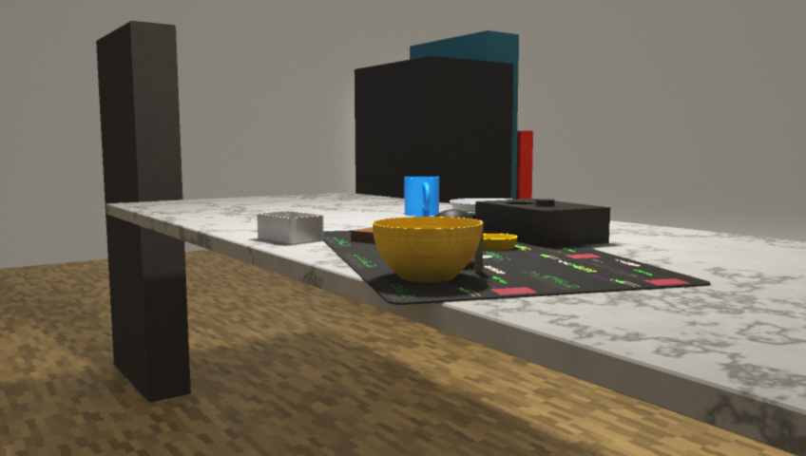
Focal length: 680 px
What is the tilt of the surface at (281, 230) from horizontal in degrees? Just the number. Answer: 90
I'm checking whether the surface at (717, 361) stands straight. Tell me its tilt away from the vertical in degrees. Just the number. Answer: 90
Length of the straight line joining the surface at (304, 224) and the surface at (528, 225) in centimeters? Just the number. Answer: 33.3
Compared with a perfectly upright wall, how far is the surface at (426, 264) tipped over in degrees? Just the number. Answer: 32
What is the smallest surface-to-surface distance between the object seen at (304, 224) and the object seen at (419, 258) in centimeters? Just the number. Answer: 26.4
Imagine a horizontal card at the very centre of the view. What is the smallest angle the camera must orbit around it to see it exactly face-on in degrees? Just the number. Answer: 83
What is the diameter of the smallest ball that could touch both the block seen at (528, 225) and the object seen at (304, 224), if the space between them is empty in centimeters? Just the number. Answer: 25.4
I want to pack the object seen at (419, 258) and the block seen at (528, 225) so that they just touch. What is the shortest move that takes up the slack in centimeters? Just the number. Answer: 21.4
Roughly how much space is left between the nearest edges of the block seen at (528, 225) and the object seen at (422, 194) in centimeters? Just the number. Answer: 25.7
